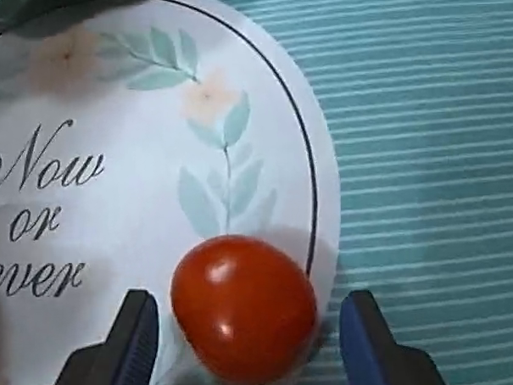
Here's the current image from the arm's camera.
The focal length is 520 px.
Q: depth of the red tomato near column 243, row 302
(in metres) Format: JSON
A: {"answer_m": 0.110}
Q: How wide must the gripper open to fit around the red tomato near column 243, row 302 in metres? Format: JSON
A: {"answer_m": 0.031}
